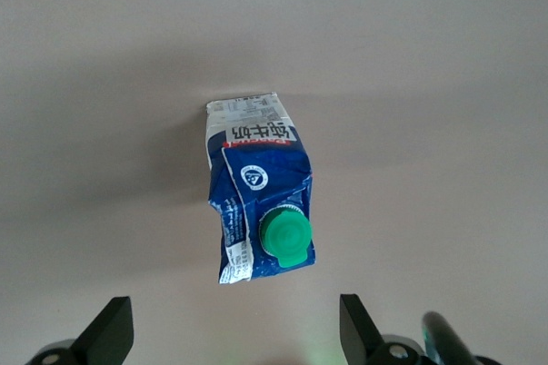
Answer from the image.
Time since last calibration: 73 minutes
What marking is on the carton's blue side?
A round white emblem
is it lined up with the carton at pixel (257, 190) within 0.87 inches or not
no
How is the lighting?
The lighting is dim and soft, with faint shadows on the pale surface.
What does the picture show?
A crumpled blue and white carton with a green cap lies on a plain pale surface, with two black gripper fingers at the bottom edge.
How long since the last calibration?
73 minutes
